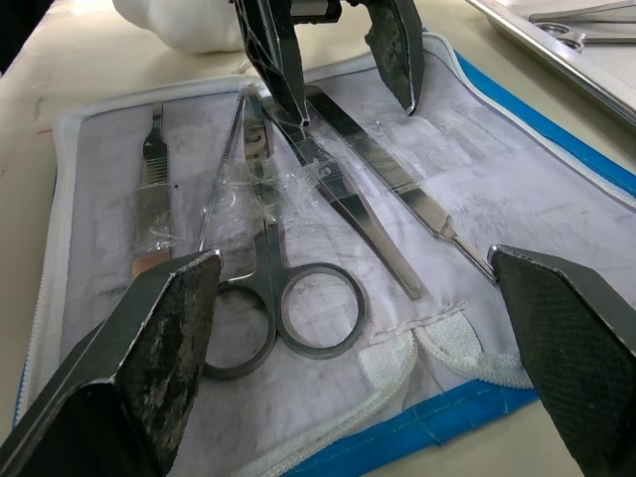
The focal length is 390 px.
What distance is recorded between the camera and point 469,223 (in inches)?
4.50

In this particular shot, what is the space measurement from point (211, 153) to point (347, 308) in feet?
0.248

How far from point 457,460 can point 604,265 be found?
63 millimetres

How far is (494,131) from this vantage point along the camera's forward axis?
5.60 inches

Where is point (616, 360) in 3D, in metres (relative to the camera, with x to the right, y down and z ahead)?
(0.044, 0.018, 0.057)

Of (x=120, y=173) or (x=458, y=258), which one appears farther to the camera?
(x=120, y=173)

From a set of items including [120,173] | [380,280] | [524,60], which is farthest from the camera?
[524,60]

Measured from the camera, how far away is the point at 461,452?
76mm

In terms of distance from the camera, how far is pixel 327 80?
0.171 m

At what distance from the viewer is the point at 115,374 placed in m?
0.053

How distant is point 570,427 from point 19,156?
0.184 m

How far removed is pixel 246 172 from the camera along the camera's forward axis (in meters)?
0.130

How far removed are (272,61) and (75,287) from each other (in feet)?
0.306

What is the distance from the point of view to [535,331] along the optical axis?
79 millimetres

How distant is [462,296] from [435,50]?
0.424 ft

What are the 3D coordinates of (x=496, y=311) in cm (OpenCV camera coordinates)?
(4.4, 1.9, 9.5)

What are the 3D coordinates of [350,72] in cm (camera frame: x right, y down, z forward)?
(1.5, -7.4, 17.4)

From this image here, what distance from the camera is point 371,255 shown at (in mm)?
109

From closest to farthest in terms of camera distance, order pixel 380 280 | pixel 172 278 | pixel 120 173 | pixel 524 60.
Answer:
pixel 172 278
pixel 380 280
pixel 120 173
pixel 524 60

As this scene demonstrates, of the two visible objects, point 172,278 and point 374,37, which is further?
point 374,37

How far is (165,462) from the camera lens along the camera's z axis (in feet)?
0.200

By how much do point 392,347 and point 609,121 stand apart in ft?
0.426

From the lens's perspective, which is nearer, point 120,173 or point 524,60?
point 120,173
